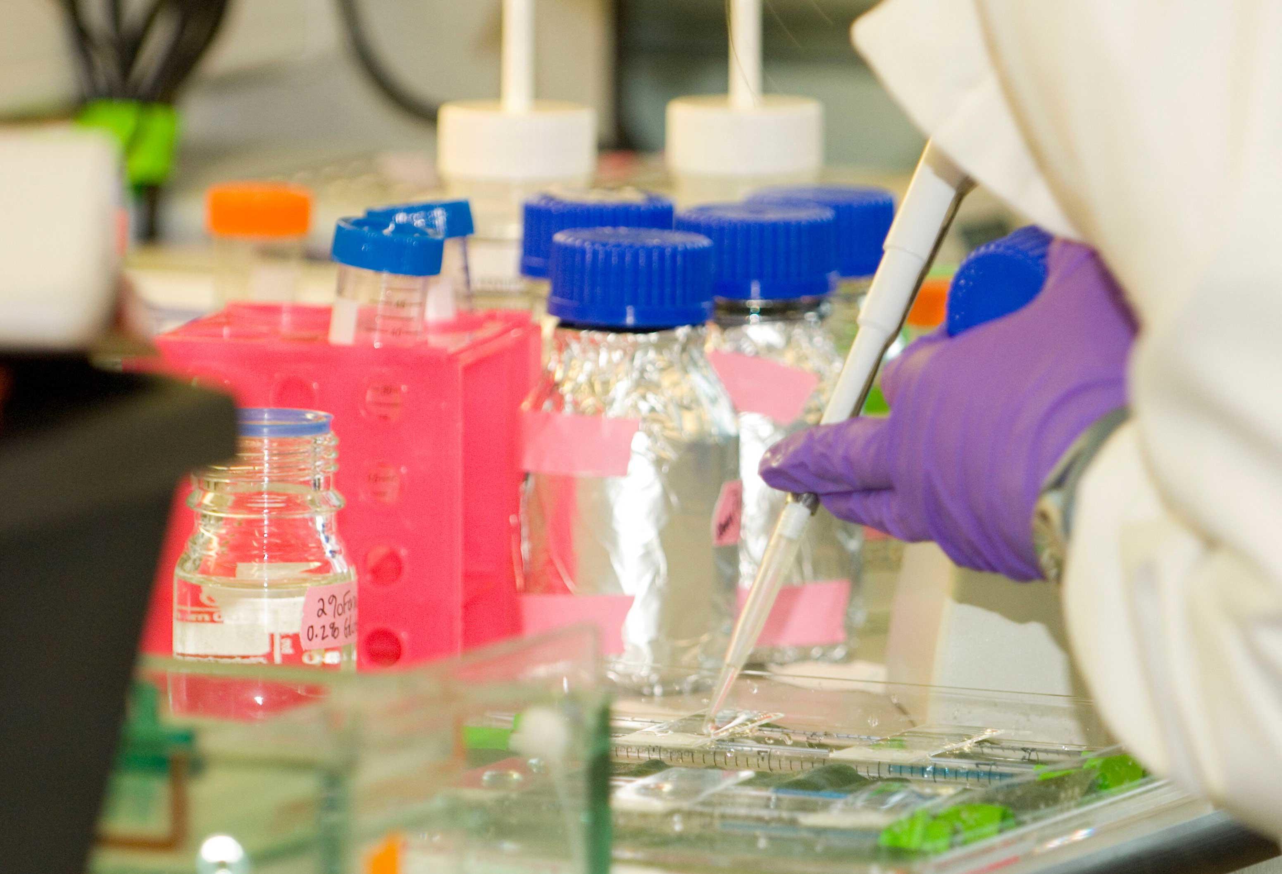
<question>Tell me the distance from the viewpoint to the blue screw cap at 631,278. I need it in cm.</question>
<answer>78.7 cm</answer>
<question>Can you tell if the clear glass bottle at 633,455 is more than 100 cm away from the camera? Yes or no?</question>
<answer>no</answer>
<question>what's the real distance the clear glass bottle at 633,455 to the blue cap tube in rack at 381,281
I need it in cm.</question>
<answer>10.3 cm</answer>
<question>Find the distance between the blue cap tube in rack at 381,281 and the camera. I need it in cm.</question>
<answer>78.3 cm</answer>
